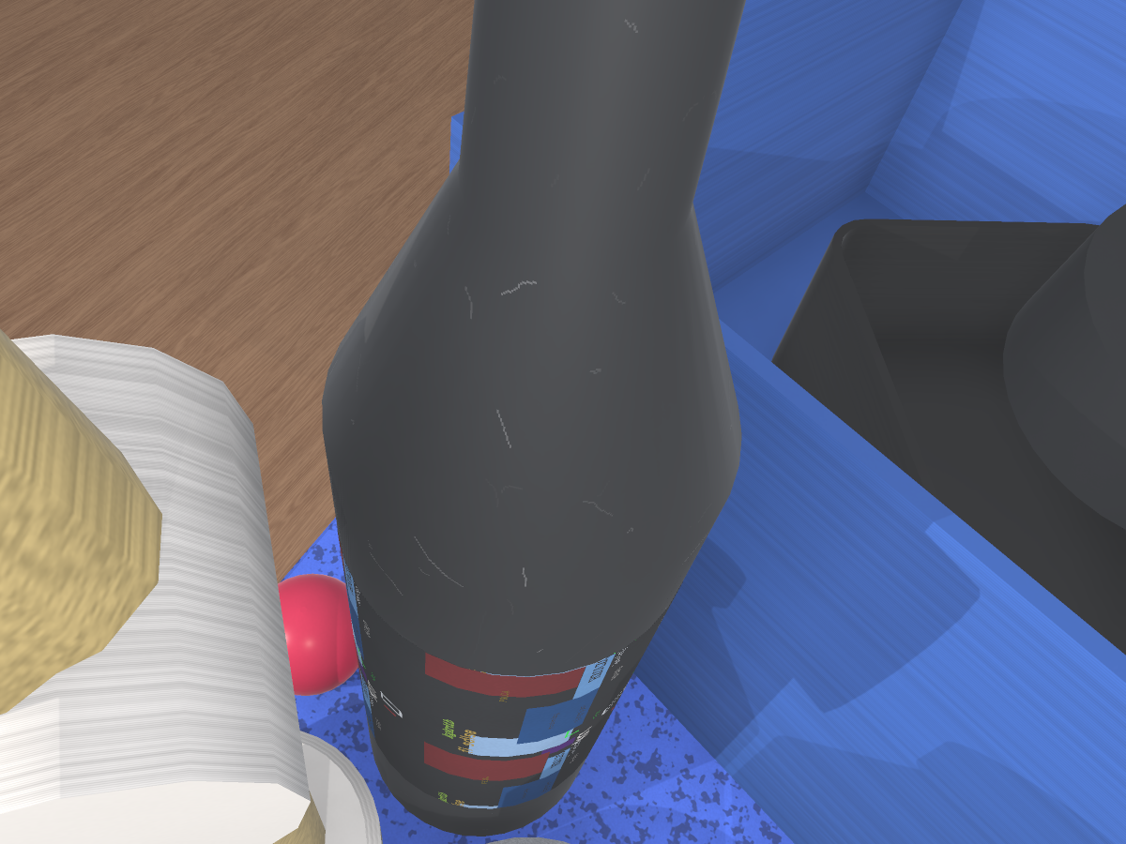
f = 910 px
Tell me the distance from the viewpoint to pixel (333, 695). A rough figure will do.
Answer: 314 mm
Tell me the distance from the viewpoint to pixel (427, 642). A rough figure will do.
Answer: 169 mm
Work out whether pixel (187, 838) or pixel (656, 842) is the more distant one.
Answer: Pixel (656, 842)
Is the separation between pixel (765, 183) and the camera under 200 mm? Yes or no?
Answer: No
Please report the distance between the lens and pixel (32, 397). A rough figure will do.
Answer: 88 mm
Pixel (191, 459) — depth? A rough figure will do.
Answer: 121 mm
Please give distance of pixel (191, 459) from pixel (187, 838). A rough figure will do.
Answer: 47 mm
